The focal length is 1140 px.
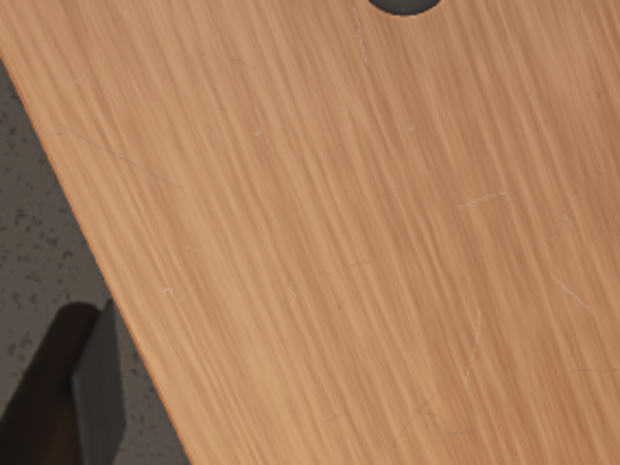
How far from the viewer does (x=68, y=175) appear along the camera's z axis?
46.7cm

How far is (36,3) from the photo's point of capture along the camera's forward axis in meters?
0.443

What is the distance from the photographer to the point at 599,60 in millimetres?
463

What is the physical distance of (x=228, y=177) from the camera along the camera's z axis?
0.471 m
